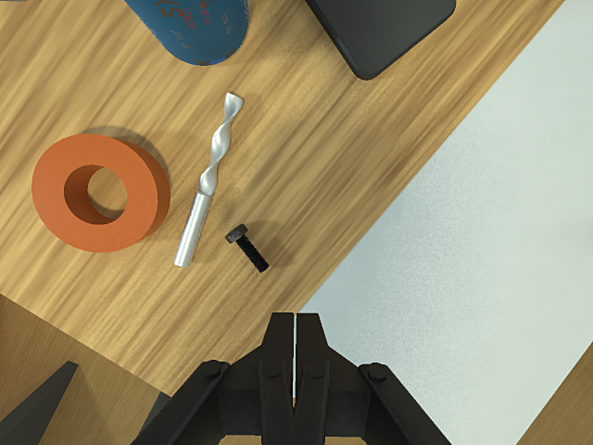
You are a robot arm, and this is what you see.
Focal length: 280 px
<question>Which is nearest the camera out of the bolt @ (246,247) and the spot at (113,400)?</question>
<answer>bolt @ (246,247)</answer>
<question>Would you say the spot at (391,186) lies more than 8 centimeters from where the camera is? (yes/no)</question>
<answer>Yes.</answer>
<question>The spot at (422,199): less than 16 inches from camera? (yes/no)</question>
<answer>Yes.</answer>
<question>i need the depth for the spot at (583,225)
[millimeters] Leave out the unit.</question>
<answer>195</answer>
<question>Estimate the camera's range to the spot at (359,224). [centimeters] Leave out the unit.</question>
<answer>18</answer>
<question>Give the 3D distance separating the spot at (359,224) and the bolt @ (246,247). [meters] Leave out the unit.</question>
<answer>0.07</answer>
